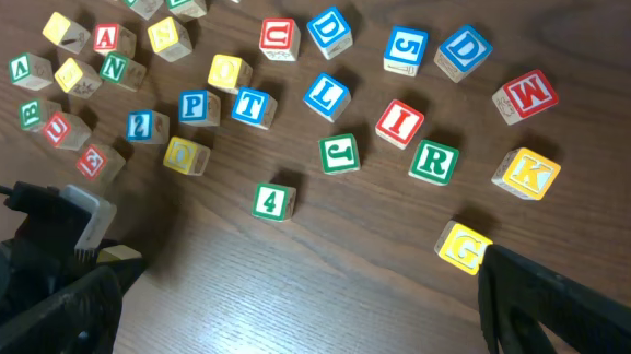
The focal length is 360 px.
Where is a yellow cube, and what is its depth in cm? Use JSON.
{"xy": [225, 72], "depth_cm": 34.0}
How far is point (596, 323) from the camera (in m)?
0.060
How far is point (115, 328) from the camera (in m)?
0.093
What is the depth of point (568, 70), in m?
0.291
